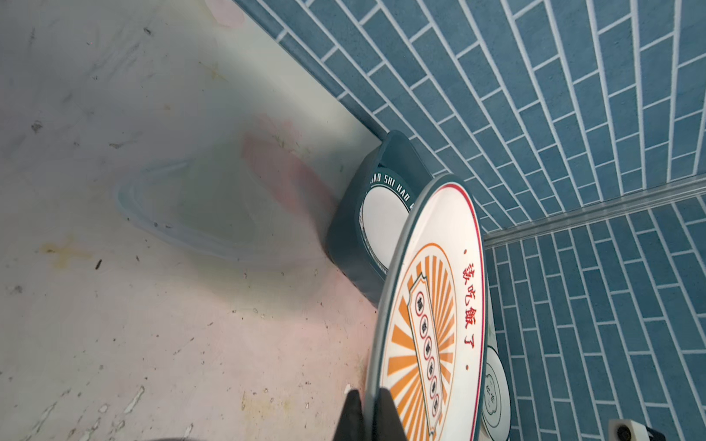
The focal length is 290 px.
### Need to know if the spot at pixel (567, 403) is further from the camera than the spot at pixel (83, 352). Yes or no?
yes

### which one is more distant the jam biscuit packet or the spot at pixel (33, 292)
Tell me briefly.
No jam biscuit packet in view, so I can't say.

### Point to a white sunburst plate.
(430, 332)

